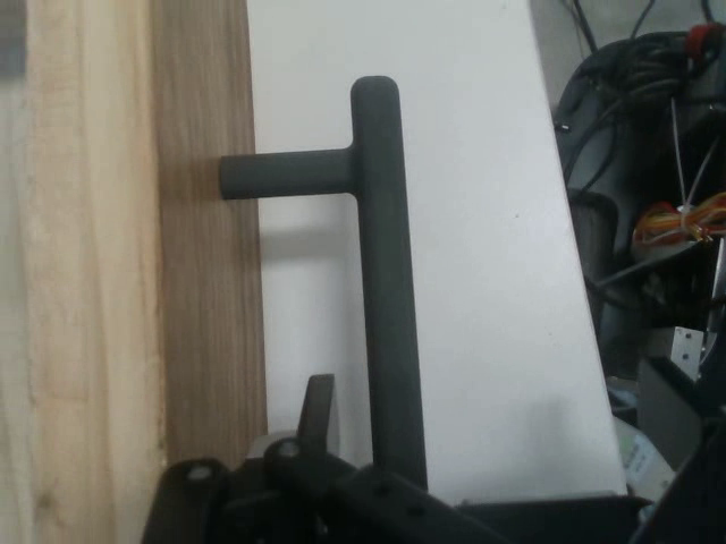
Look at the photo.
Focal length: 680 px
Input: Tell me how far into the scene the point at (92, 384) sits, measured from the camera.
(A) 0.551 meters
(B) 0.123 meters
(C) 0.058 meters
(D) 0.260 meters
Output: (B)
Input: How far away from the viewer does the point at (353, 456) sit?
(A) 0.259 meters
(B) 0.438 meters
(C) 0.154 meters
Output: (A)
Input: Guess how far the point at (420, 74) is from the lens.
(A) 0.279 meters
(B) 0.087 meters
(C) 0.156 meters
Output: (A)
